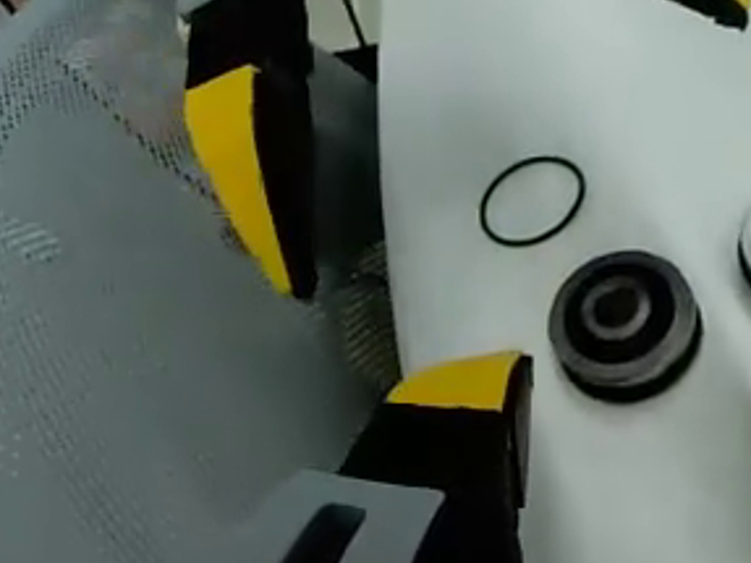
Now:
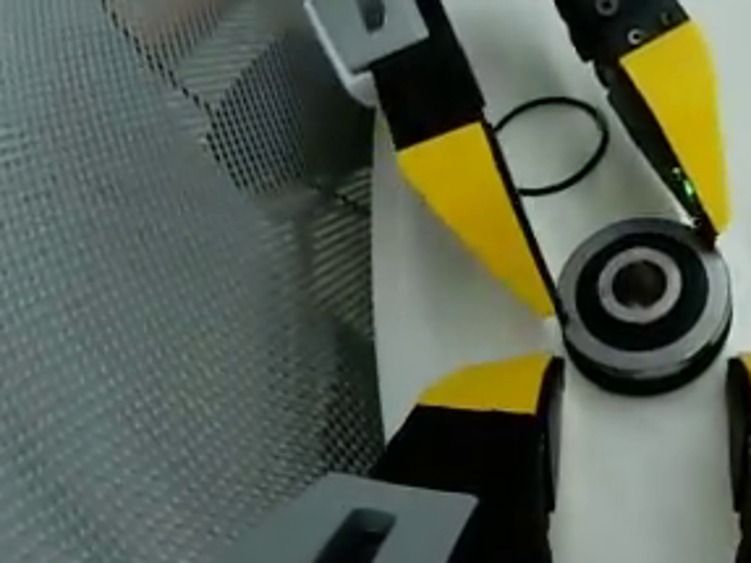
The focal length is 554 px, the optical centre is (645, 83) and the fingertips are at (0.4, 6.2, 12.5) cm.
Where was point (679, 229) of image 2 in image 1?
[646, 257]
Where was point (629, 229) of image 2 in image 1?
[604, 262]
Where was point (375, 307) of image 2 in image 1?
[402, 367]
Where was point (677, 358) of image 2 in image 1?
[654, 365]
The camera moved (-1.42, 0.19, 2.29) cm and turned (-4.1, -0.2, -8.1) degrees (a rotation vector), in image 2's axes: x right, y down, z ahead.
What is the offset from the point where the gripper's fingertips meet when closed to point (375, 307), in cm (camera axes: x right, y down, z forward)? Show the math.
Same point in image 1: (402, 367)
Lens distortion: too large to triangulate
Depth by eye ≈ 14.4 cm
Right of the camera ≈ -8.2 cm
Down from the camera ≈ 6.8 cm
From the fingertips = (right, down, depth) − fingertips = (-8.2, 6.8, 14.4) − (0.4, 6.2, 12.5) = (-8.6, 0.6, 1.9) cm
Between the fingers? no
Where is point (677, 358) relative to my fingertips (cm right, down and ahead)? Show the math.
Same point in image 1: (654, 365)
Lens distortion: too large to triangulate
Depth by eye ≈ 10.9 cm
Right of the camera ≈ 0.7 cm
Down from the camera ≈ 5.9 cm
From the fingertips = (right, down, depth) − fingertips = (0.7, 5.9, 10.9) − (0.4, 6.2, 12.5) = (0.3, -0.3, -1.6) cm
Between the fingers? yes
